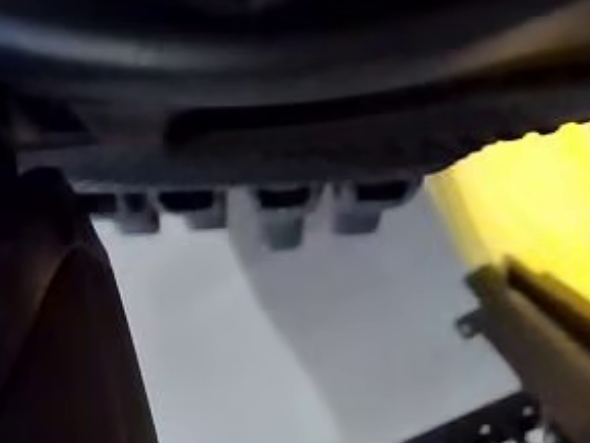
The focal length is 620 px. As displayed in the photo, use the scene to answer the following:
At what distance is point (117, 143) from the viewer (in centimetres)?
7.0

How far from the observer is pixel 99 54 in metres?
0.055

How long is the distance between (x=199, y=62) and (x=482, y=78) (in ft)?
0.094

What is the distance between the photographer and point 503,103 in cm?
7.2

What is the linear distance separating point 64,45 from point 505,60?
0.137ft

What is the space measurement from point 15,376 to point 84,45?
0.104 ft

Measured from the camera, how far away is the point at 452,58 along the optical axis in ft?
0.209

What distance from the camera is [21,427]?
0.054 m

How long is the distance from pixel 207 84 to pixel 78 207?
2.4 cm

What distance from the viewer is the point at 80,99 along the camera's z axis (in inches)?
2.38

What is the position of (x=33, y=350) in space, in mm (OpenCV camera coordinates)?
(-26, 13, 57)

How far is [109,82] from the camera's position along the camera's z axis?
2.30 inches

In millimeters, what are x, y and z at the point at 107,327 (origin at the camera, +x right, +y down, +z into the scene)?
(-22, 12, 68)

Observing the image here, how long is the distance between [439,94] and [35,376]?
0.051 meters

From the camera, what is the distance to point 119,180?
0.077 meters

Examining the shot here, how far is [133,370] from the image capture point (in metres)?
0.075

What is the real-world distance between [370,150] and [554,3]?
0.022 metres

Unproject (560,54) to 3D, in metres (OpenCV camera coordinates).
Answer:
(0.025, -0.016, 0.068)
